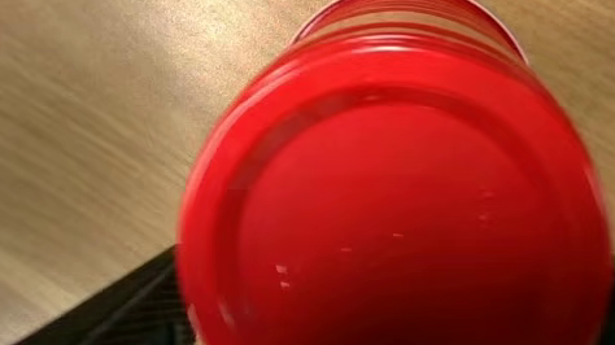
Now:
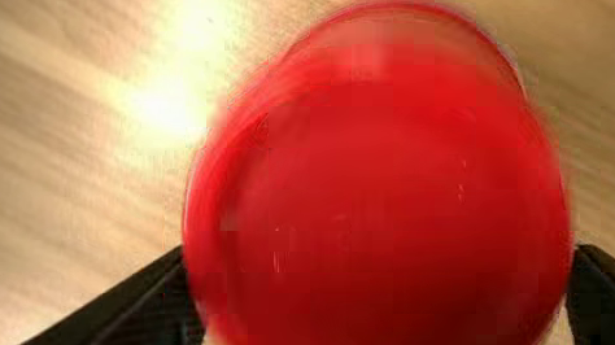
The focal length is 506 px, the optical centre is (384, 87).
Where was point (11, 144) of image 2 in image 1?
out of view
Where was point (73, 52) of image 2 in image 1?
out of view
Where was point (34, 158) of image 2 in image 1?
out of view
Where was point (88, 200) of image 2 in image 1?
out of view
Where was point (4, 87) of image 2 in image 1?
out of view
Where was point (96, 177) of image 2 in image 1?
out of view
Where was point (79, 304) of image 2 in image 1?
on the gripper
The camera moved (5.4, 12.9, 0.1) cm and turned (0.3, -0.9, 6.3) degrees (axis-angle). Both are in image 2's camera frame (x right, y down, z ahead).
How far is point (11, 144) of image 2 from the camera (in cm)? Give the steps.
In image 1: out of view, so can't triangulate
Depth ≈ 20.3 cm
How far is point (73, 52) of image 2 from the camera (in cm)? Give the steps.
In image 1: out of view, so can't triangulate
Depth ≈ 19.7 cm
